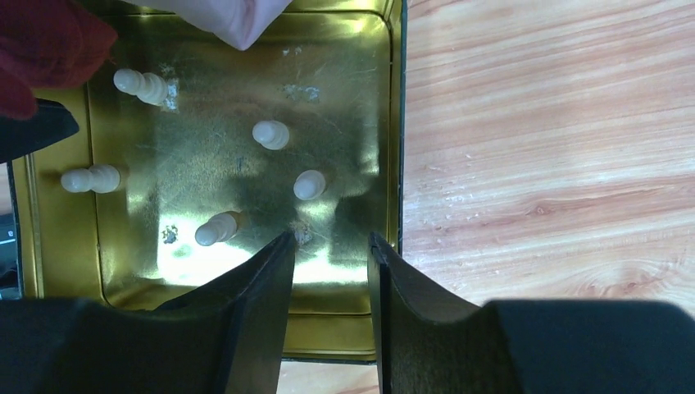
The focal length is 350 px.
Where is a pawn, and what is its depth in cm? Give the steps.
Position in the image: (143, 85)
Edges: (115, 72), (166, 96)
Size in pixels = √((166 − 115)² + (96 − 72)²) = 56 px
True size ≈ 2.8 cm
Depth = focal length × true size / size in pixels = 350 × 2.8 / 56 = 17.5 cm
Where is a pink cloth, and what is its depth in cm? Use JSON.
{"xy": [238, 20], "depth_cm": 11.6}
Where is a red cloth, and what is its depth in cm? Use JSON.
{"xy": [56, 40], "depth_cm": 12.4}
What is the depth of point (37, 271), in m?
0.163
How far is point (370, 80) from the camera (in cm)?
19.2
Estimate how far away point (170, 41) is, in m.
0.192
